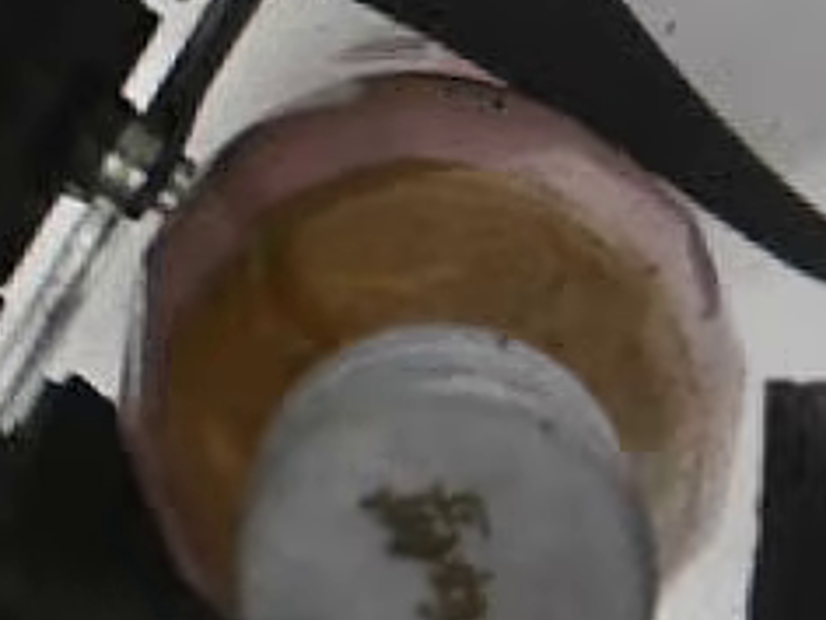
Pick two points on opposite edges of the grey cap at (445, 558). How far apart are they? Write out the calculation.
Physical size ≈ 2.9 cm
Edge pixels: (247, 530), (656, 588)
Size in pixels = √((656 − 247)² + (588 − 530)²) = 413 px
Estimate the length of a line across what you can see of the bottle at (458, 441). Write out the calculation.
Physical size ≈ 5.9 cm
Edge pixels: (145, 284), (686, 555)
Size in pixels = √((686 − 145)² + (555 − 284)²) = 605 px
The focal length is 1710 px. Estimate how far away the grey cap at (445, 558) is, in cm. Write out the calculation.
Depth = focal length × physical size / size in pixels = 1710 × 2.9 / 413 = 12.0 cm
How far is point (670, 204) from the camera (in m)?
0.178
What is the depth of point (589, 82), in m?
0.179
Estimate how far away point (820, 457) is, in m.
0.104
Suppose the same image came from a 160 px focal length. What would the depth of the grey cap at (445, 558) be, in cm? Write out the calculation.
Depth = focal length × physical size / size in pixels = 160 × 2.9 / 413 = 1.1 cm
